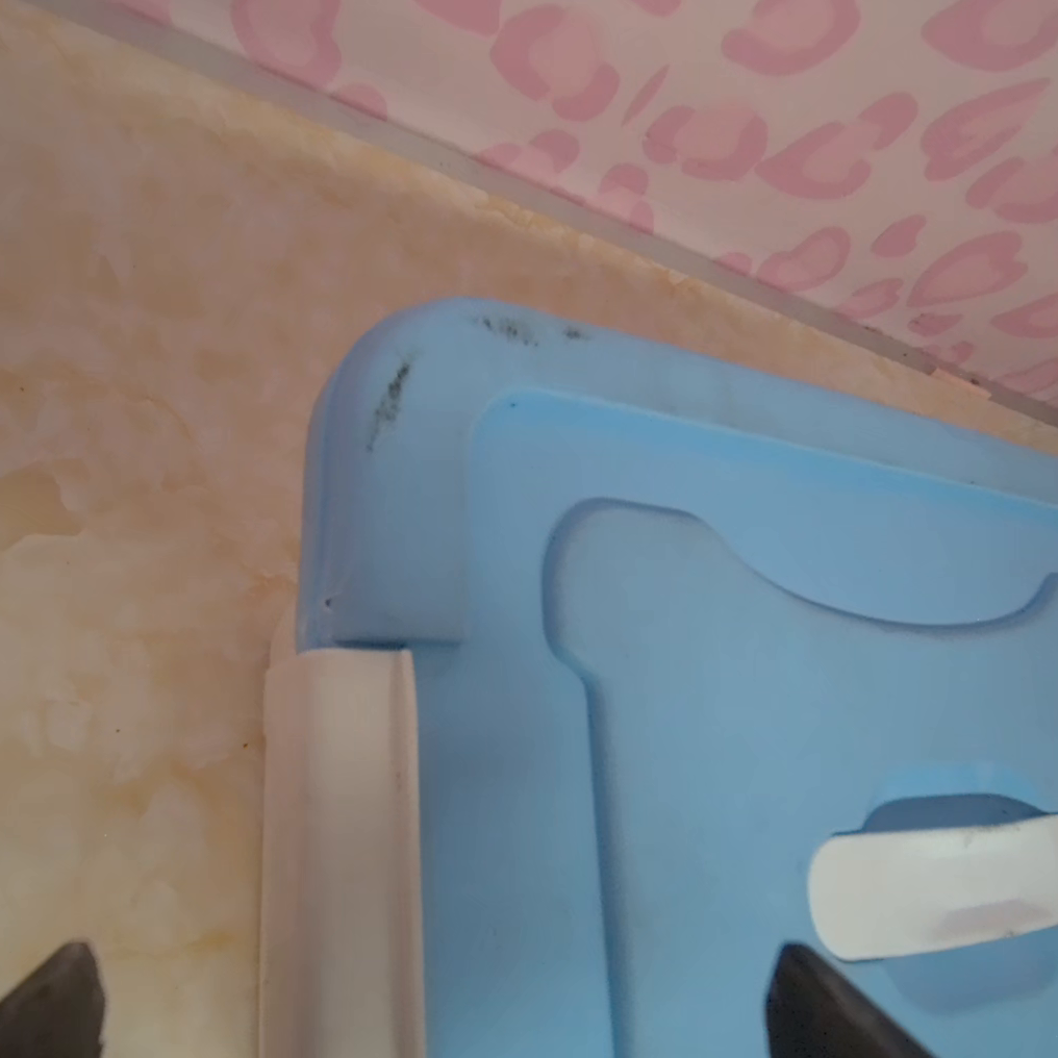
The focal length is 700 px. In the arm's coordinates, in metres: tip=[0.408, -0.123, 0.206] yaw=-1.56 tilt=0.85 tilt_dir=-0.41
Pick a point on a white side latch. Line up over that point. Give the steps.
White side latch: pixel (335, 880)
Going straight down, the gripper lands at: (383, 969)
Offset right in the image: about -0.008 m
Offset up in the image: about 0.012 m
Image right, in the arm's axes = (cos(yaw), sin(yaw)) = (cos(-1.56), sin(-1.56)) = (0.011, -1.000)
Image up, in the arm's axes = (-sin(yaw), cos(yaw)) = (1.000, 0.011)
Move = offset right * image right + offset up * image up = -0.008 * (0.011, -1.000) + 0.012 * (1.000, 0.011) = (0.012, 0.008) m
New position = tip + move = (0.408, -0.123) + (0.012, 0.008) = (0.420, -0.115) m
Distance to move = sqrt(0.012^2 + 0.008^2) = 0.014 m
Already lined up (within 0.02 m)? 0.014 < 0.02, so yes
